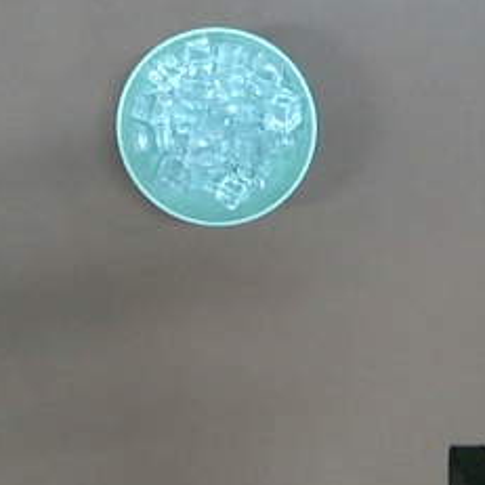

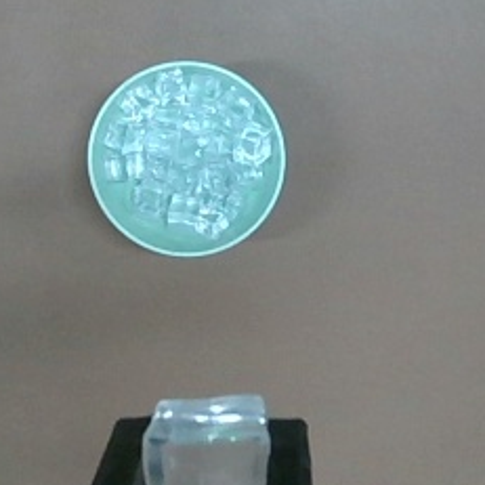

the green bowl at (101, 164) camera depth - 56.6 cm
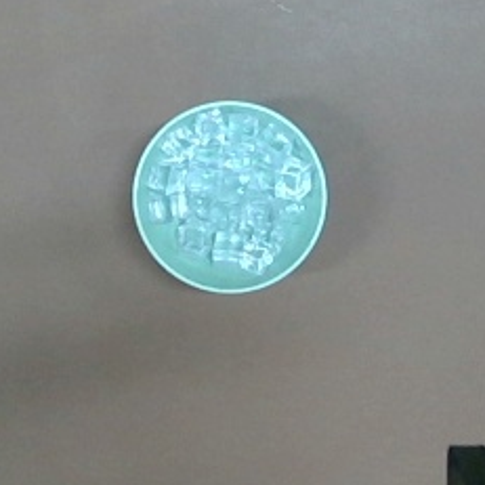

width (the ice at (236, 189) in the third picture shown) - 11.2 cm
